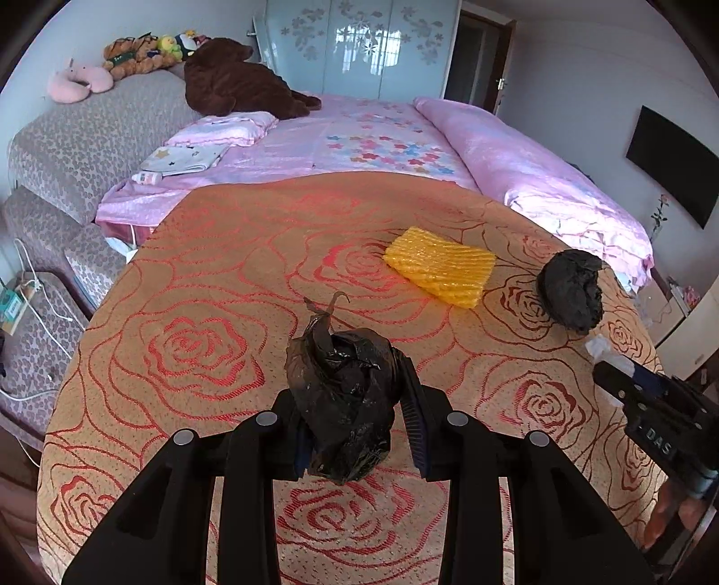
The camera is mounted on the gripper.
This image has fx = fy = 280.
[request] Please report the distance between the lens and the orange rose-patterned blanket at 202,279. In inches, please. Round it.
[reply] Close to 7 in.
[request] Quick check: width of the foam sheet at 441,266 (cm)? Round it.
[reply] Around 8 cm, I'd say.
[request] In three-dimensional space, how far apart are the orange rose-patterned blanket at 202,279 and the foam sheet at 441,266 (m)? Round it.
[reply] I'd say 0.18 m.
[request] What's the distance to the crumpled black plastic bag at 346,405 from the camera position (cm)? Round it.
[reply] The crumpled black plastic bag at 346,405 sits about 8 cm away.
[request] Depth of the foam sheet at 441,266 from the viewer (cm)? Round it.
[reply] It's about 20 cm away.
